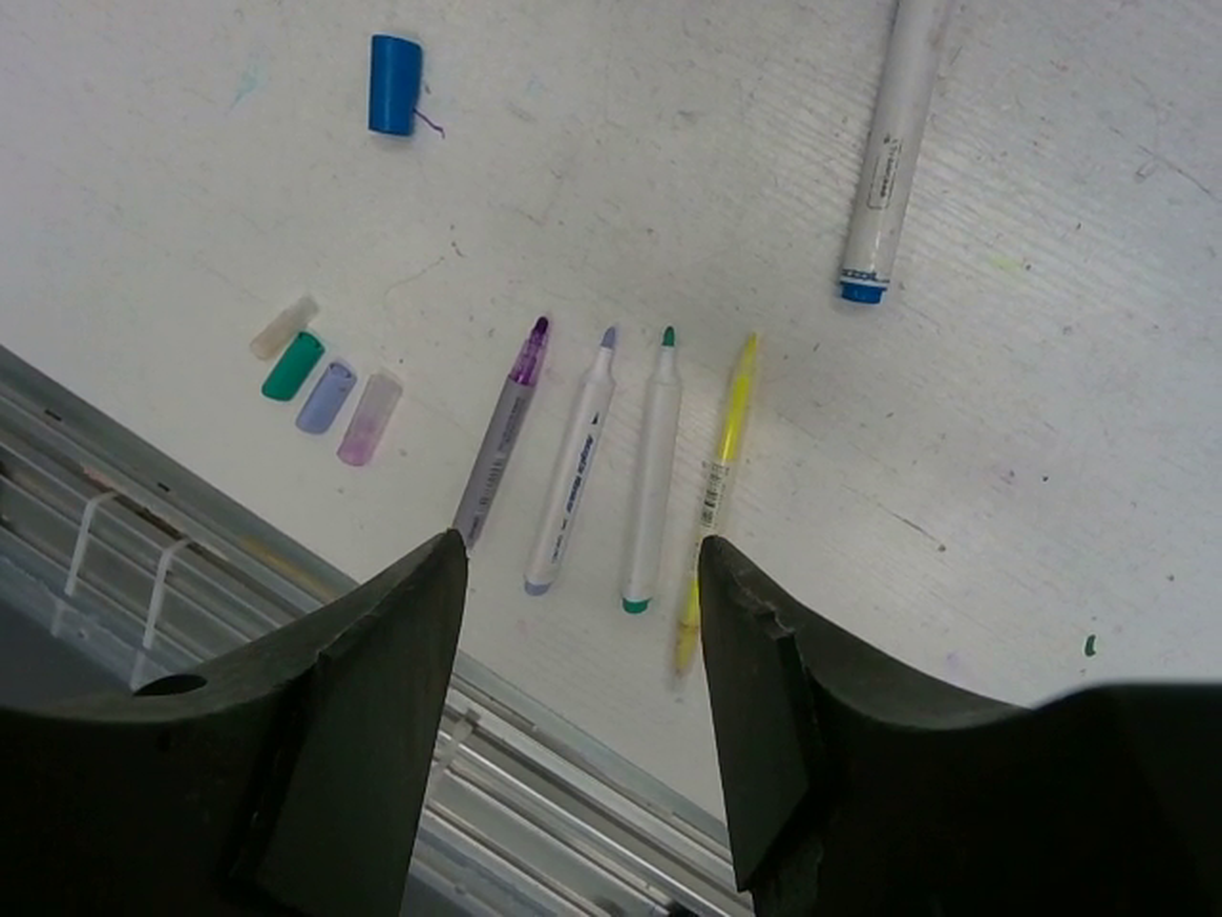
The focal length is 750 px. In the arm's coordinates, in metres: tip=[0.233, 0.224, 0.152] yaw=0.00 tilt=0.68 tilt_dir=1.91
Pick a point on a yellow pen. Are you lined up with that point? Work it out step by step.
Yellow pen: pixel (722, 463)
Going straight down, the gripper lands at: (694, 426)
Gap right in the picture ≈ 0.012 m
Gap up in the picture ≈ -0.012 m
Picture right, in the arm's axes = (cos(yaw), sin(yaw)) = (cos(0.00), sin(0.00)) = (1.000, 0.000)
Picture up, in the arm's axes = (-sin(yaw), cos(yaw)) = (0.000, 1.000)
Move = gap right × picture right + gap up × picture up = 0.012 × (1.000, 0.000) + (-0.012) × (0.000, 1.000) = (0.012, -0.012) m
New position = tip + move = (0.233, 0.224) + (0.012, -0.012) = (0.245, 0.212) m
Length of the move = √(0.012² + (-0.012)²) = 0.017 m
Lined up (within 0.02 m)? 0.017 < 0.02, so yes
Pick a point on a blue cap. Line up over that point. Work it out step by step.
Blue cap: pixel (396, 58)
Going straight down, the gripper lands at: (694, 426)
Gap right in the picture ≈ -0.104 m
Gap up in the picture ≈ 0.127 m
Picture right, in the arm's axes = (cos(yaw), sin(yaw)) = (cos(0.00), sin(0.00)) = (1.000, 0.000)
Picture up, in the arm's axes = (-sin(yaw), cos(yaw)) = (0.000, 1.000)
Move = gap right × picture right + gap up × picture up = -0.104 × (1.000, 0.000) + 0.127 × (0.000, 1.000) = (-0.104, 0.127) m
New position = tip + move = (0.233, 0.224) + (-0.104, 0.127) = (0.129, 0.351) m
Length of the move = √((-0.104)² + 0.127²) = 0.164 m
Lined up to begin with (within 0.02 m)? 0.164 ≥ 0.02, so no
